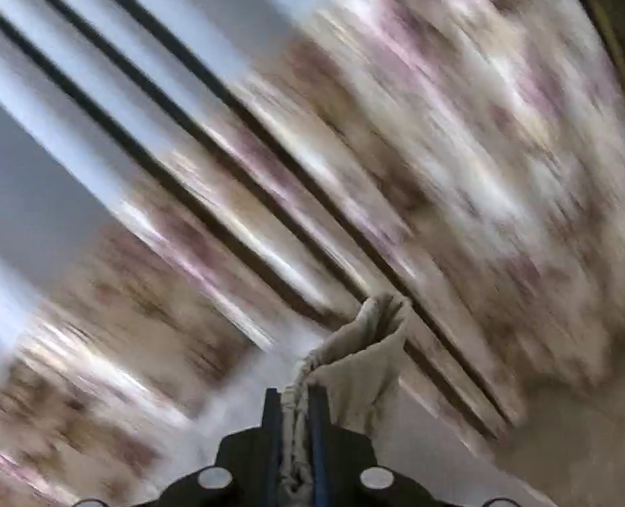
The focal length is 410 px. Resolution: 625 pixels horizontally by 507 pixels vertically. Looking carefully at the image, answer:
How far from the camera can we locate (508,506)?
0.202ft

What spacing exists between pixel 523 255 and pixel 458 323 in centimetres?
17.0

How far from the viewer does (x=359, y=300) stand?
0.583 meters

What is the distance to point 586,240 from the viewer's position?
1.850 feet

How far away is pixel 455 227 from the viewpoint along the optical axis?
63.0 cm

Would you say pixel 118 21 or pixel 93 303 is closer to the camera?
pixel 118 21

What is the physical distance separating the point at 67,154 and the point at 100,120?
0.056 meters

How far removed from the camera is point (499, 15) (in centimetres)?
42.6

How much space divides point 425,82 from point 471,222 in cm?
23.2

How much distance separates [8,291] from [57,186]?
145mm

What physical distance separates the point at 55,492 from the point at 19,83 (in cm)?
56.9

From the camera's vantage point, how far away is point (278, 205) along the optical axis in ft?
1.666

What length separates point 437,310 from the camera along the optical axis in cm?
63.9

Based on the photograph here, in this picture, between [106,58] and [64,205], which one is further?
[64,205]

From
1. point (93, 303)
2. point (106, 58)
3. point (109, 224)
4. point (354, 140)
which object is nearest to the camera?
point (106, 58)

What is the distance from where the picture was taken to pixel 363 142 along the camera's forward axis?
0.584m

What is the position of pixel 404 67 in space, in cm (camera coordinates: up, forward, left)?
(22.7, 45.5, -11.2)

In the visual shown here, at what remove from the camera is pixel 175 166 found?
442mm

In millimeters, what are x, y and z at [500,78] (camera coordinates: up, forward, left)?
(236, 472, -248)

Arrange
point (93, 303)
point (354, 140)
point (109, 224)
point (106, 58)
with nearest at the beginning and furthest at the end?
point (106, 58)
point (93, 303)
point (109, 224)
point (354, 140)

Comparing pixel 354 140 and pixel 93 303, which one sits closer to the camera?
pixel 93 303

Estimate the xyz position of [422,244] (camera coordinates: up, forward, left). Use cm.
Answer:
(1.5, 60.7, -16.5)

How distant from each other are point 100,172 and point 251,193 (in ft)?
0.591
